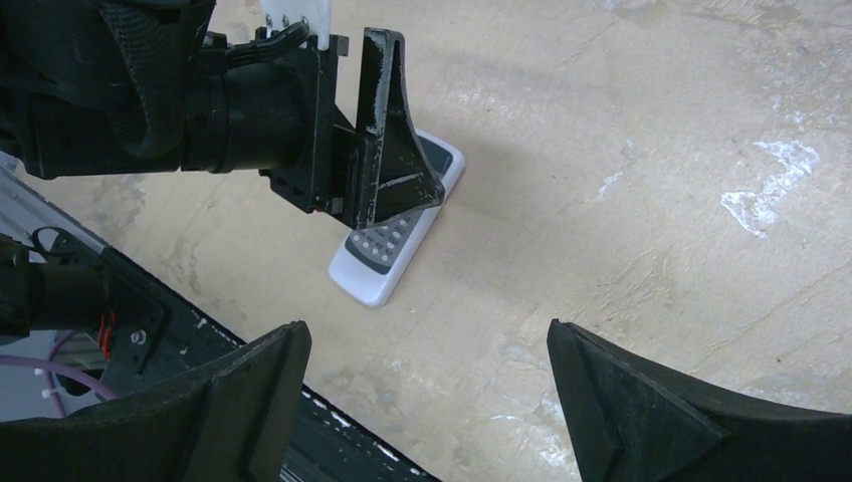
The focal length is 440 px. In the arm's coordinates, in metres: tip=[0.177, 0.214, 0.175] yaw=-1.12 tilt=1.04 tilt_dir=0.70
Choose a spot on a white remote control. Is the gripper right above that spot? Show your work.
White remote control: at (377, 250)
Spot straight below the gripper: (523, 324)
Offset right in the image ≈ -0.103 m
Offset up in the image ≈ 0.054 m
Image right, in the arm's axes = (cos(yaw), sin(yaw)) = (cos(-1.12), sin(-1.12)) = (0.436, -0.900)
Image up, in the arm's axes = (-sin(yaw), cos(yaw)) = (0.900, 0.436)
Move = offset right · image right + offset up · image up = -0.103 · (0.436, -0.900) + 0.054 · (0.900, 0.436) = (0.004, 0.116) m
Goal = tip + move = (0.177, 0.214) + (0.004, 0.116) = (0.181, 0.330) m
Distance to move = √(0.004² + 0.116²) = 0.116 m
Lined up (within 0.02 m)? 0.116 ≥ 0.02, so no
